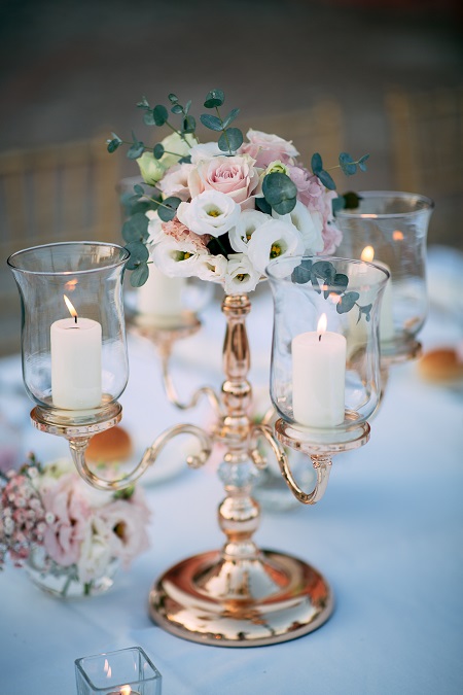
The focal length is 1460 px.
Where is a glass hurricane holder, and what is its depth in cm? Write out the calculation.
Pixel: (324, 355)
Edges: (304, 499), (328, 258)
Apparent size = sqrt((328 - 304)**2 + (499 - 258)**2) = 242 px
Physical size ~ 22.0 cm
Distance from the camera = focal length * physical size / apparent size = 1460 * 22.0 / 242 = 132.7 cm
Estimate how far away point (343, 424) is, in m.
1.34
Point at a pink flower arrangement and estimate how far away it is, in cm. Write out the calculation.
Pixel: (225, 199)
Edges: (135, 193), (343, 205)
Apparent size = sqrt((343 - 135)**2 + (205 - 193)**2) = 208 px
Physical size ~ 19.6 cm
Distance from the camera = focal length * physical size / apparent size = 1460 * 19.6 / 208 = 137.6 cm
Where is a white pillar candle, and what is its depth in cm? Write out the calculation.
Pixel: (319, 377)
Edges: (318, 426), (323, 314)
Apparent size = sqrt((323 - 318)**2 + (426 - 314)**2) = 112 px
Physical size ~ 10.2 cm
Distance from the camera = focal length * physical size / apparent size = 1460 * 10.2 / 112 = 133.0 cm
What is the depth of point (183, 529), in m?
1.67
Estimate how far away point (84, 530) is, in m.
1.50
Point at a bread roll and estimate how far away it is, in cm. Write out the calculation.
Pixel: (109, 446)
Edges: (85, 454), (131, 440)
Apparent size = sqrt((131 - 85)**2 + (454 - 440)**2) = 48 px
Physical size ~ 5.9 cm
Distance from the camera = focal length * physical size / apparent size = 1460 * 5.9 / 48 = 179.5 cm
